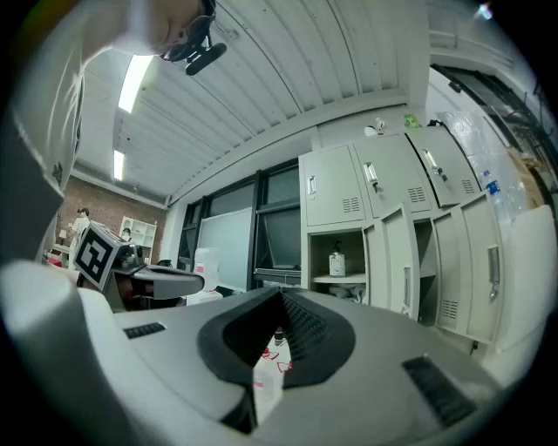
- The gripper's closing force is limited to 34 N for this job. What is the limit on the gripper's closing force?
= The gripper's closing force is limited to 34 N.
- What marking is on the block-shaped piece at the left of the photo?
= It has a black and white square pattern, like a printed marker tag.
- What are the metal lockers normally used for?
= Storing belongings or supplies
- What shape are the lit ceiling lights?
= Long, thin rectangles
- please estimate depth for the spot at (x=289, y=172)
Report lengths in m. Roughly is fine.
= 1.8
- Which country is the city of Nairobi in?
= Kenya
